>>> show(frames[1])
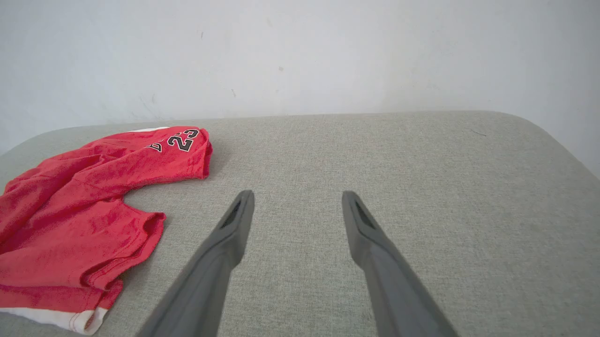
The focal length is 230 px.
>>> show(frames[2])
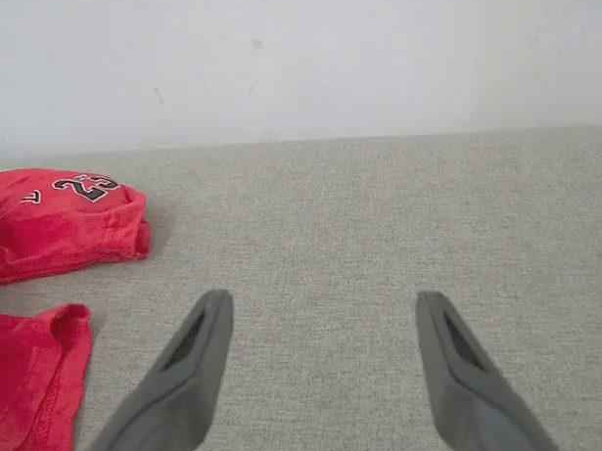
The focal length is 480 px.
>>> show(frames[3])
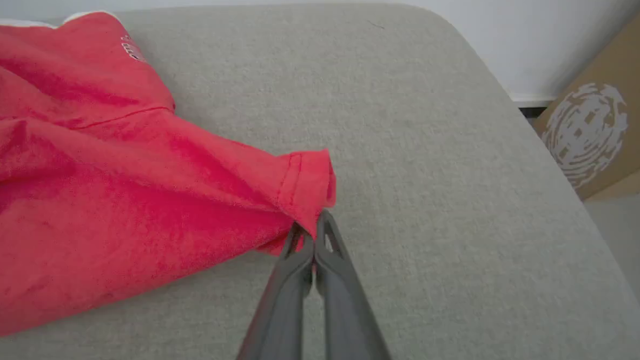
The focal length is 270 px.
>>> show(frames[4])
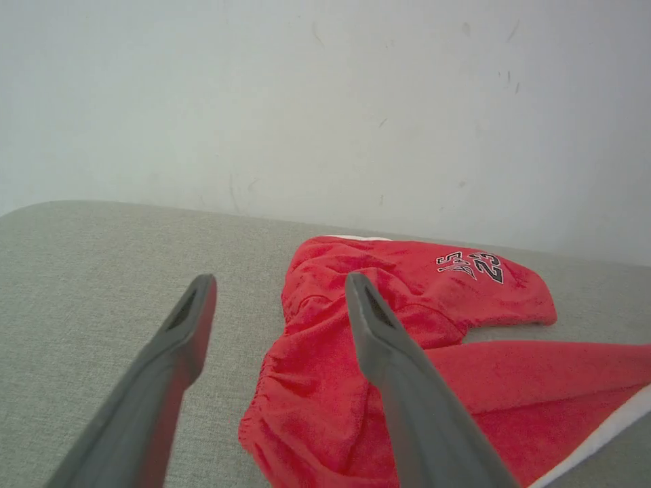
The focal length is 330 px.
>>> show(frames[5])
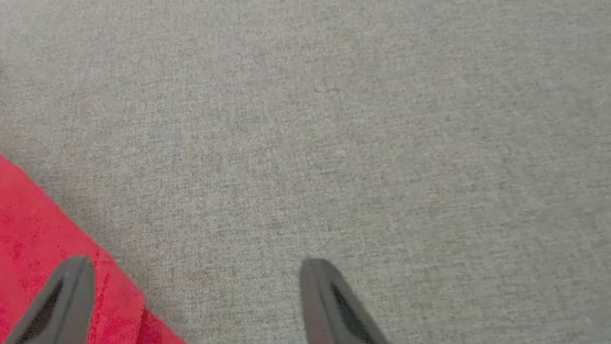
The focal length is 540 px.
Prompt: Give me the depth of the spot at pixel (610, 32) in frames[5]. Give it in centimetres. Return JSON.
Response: {"value_cm": 27.4}

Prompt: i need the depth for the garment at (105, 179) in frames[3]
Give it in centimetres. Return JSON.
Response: {"value_cm": 16.1}

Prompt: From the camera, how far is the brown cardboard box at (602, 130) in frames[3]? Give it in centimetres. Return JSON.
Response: {"value_cm": 54.9}

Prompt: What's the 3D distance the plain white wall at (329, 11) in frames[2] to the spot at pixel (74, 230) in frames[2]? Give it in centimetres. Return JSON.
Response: {"value_cm": 31.1}

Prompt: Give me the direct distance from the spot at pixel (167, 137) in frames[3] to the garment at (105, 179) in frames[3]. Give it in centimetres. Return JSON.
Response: {"value_cm": 4.6}

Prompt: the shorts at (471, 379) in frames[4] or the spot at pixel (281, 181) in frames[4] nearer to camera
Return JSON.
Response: {"value": "shorts at (471, 379) in frames[4]"}

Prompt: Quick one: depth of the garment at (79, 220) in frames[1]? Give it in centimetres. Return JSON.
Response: {"value_cm": 24.4}

